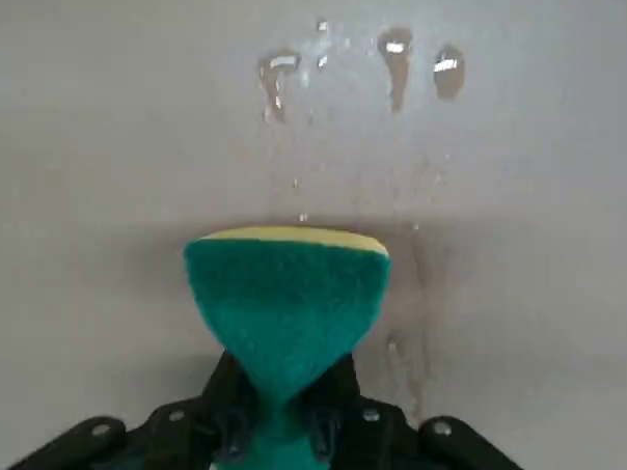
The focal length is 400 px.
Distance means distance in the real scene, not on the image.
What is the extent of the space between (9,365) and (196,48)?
0.568 ft

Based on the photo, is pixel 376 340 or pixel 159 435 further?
pixel 376 340

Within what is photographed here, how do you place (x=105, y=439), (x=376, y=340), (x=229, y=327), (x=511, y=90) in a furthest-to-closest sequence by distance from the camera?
1. (x=376, y=340)
2. (x=511, y=90)
3. (x=229, y=327)
4. (x=105, y=439)

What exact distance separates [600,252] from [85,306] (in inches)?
8.69

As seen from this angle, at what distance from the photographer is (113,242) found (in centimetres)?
17.5

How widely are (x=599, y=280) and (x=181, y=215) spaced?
0.568 feet

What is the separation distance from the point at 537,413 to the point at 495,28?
15.8cm

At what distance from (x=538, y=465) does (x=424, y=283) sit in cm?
10.0

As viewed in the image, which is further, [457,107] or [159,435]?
[457,107]

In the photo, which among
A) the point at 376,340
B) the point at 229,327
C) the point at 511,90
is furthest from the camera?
the point at 376,340

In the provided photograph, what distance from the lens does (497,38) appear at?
147mm

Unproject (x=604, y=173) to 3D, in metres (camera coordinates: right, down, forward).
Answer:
(0.111, -0.023, 0.152)

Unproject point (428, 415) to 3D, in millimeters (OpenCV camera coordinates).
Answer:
(51, 81, 177)

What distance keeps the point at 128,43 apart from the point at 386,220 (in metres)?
0.125

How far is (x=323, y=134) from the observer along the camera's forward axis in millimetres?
159

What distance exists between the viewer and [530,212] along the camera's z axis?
0.515ft

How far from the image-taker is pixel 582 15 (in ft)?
0.470

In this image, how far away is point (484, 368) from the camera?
17.0 cm

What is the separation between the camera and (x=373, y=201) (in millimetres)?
162

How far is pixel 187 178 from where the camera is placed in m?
0.167

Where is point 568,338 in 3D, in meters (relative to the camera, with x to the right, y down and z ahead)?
(0.106, 0.043, 0.165)

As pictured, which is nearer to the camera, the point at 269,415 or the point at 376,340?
the point at 269,415

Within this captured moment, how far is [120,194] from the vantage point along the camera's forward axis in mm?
171
